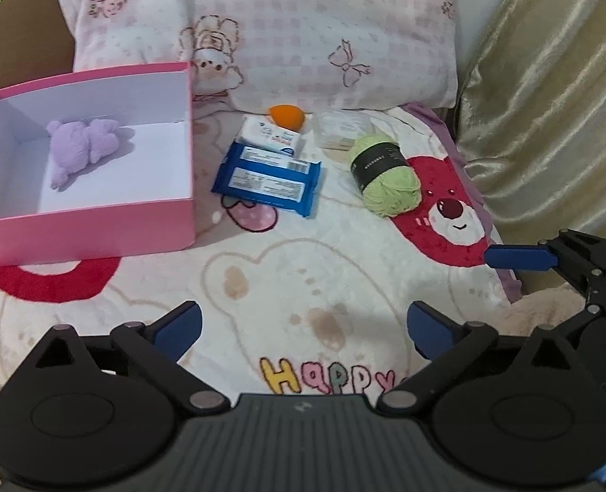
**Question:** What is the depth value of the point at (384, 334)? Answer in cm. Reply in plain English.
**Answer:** It's 36.8 centimeters away.

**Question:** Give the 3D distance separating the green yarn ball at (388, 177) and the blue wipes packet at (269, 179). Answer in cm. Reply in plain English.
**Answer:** roughly 15.1 centimeters

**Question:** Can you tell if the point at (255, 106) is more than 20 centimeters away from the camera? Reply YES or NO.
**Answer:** YES

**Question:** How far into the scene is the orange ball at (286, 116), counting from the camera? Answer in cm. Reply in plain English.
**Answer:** 45.7 centimeters from the camera.

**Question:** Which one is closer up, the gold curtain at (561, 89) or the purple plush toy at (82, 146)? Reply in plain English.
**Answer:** Going with the purple plush toy.

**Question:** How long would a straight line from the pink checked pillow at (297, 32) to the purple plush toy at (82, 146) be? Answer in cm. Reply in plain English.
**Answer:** Just about 34.4 centimeters.

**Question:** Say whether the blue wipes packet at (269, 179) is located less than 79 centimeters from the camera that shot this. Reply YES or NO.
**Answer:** YES

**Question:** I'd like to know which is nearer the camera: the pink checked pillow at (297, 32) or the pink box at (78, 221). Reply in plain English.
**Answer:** It's the pink box.

